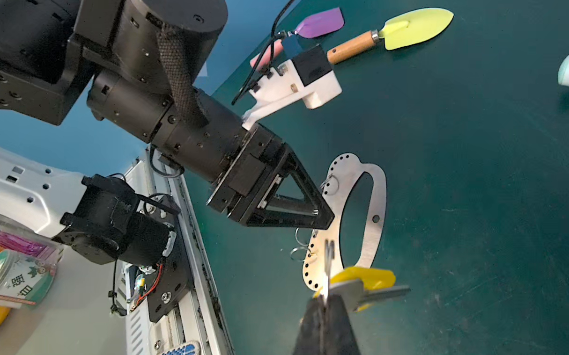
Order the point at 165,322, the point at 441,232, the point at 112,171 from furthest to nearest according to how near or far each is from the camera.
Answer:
1. the point at 112,171
2. the point at 165,322
3. the point at 441,232

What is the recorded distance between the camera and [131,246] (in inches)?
18.59

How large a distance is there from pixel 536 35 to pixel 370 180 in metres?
0.235

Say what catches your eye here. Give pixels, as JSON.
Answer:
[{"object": "keys", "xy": [370, 278]}, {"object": "keyring", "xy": [377, 192]}]

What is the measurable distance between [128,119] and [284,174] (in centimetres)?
11.8

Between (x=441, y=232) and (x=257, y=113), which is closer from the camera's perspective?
(x=257, y=113)

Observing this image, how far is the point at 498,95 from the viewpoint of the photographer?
0.983 ft

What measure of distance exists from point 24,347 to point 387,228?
0.675 meters

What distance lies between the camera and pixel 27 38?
0.193m

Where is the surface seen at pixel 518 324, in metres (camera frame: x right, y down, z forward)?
(0.169, 0.098, 0.225)

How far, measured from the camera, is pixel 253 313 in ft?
1.243

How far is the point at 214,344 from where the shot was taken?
0.393m

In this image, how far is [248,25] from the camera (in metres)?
0.693

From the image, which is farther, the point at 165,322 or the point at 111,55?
the point at 165,322

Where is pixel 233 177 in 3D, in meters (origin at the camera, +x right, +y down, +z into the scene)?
(-0.035, -0.002, 0.236)

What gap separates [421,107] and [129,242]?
417 millimetres

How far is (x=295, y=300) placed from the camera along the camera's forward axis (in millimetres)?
351

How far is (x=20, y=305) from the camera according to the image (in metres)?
0.692
